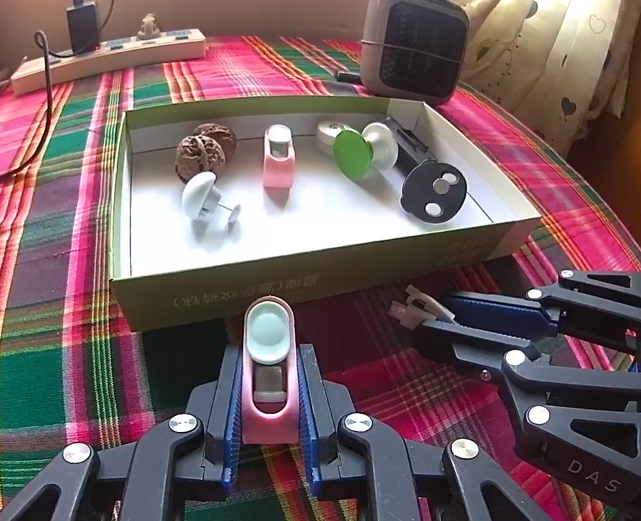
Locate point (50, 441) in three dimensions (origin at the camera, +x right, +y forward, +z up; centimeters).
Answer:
(-10.1, 9.1, -7.1)

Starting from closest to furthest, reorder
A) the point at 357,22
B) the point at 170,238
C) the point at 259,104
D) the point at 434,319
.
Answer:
the point at 434,319 → the point at 170,238 → the point at 259,104 → the point at 357,22

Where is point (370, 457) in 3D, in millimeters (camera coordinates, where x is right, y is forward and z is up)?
(12, 67, -43)

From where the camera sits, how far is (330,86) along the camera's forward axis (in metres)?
0.34

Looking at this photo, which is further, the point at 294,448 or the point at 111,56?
the point at 111,56

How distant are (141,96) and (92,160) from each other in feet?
0.37

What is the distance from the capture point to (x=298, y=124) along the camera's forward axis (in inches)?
9.64

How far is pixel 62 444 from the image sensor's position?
92mm

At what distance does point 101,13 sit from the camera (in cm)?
37.6

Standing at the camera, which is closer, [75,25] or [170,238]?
[170,238]

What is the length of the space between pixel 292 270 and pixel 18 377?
130mm

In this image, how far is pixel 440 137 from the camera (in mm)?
264

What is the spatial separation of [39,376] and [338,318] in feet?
0.45

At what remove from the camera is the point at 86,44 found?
29.0 centimetres

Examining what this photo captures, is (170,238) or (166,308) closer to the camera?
(166,308)

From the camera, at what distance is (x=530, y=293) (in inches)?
5.46

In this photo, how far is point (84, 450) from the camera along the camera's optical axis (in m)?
0.06

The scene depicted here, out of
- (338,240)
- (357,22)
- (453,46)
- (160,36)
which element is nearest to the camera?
(338,240)

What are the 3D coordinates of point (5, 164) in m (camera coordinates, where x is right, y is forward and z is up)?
(-0.239, 0.180, 0.078)

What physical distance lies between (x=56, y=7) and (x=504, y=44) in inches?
32.30

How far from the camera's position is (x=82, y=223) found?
0.16m

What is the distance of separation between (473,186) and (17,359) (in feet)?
0.99

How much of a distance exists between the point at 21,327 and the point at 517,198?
0.969 feet
